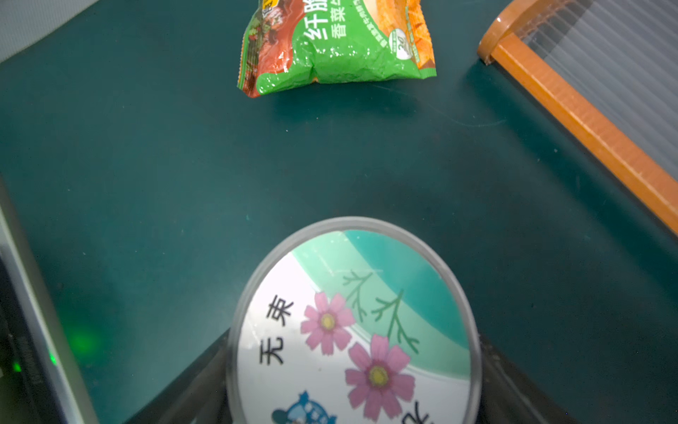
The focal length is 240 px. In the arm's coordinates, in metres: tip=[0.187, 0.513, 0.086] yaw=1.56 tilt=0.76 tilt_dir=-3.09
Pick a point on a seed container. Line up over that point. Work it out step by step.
Seed container: pixel (352, 311)
Where the gripper would land: (348, 341)
Offset right in the picture: about 0.003 m
Offset up in the picture: about 0.013 m
Picture right, in the arm's axes = (cos(yaw), sin(yaw)) = (cos(1.56), sin(1.56)) = (0.011, 1.000)
Picture up, in the arm's axes = (-sin(yaw), cos(yaw)) = (-1.000, 0.011)
Move = offset right * picture right + offset up * picture up = 0.003 * (0.011, 1.000) + 0.013 * (-1.000, 0.011) = (-0.013, 0.003) m
Target = tip + move = (0.187, 0.513) + (-0.013, 0.003) = (0.174, 0.516) m
Distance to move = sqrt((-0.013)^2 + 0.003^2) = 0.013 m
Lined up to begin with (within 0.02 m)? 0.013 < 0.02, so yes
